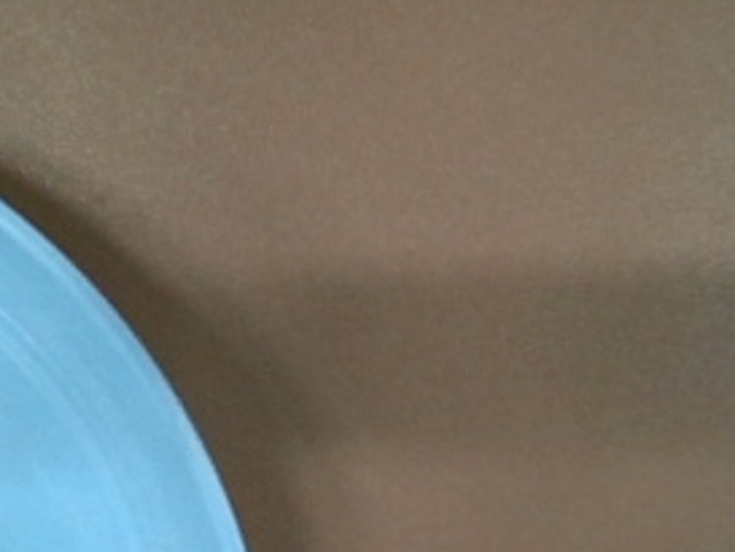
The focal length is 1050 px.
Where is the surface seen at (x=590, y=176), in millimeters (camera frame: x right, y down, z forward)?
(37, -16, 178)

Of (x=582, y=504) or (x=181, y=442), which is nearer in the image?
(x=181, y=442)

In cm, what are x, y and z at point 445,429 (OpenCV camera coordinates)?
(1.3, 2.6, 17.7)

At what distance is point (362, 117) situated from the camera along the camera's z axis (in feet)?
0.574

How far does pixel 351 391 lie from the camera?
0.576 ft

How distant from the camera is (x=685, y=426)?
180 millimetres

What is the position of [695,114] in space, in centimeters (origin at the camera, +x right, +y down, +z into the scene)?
(5.4, -2.7, 18.0)

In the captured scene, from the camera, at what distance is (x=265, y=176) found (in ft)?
0.570

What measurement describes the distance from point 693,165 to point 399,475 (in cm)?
7.2

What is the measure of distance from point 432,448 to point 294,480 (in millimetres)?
24

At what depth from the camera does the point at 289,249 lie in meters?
0.174

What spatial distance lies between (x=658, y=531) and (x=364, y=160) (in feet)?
0.266

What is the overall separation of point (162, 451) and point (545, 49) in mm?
90

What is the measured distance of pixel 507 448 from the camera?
178 millimetres

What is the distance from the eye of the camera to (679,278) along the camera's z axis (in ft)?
0.590

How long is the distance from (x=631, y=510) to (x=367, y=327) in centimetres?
5.6

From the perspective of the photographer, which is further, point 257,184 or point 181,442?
point 257,184

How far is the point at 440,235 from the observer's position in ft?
0.578

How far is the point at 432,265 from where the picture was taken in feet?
0.578

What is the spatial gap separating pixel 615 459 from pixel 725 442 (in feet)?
0.063

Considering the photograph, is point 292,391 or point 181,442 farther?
point 292,391
